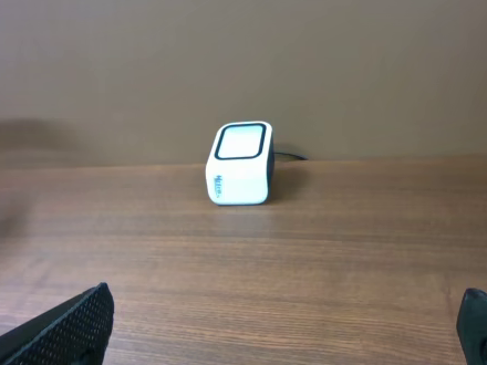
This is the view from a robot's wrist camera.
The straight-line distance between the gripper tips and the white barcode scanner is 42.7 cm.
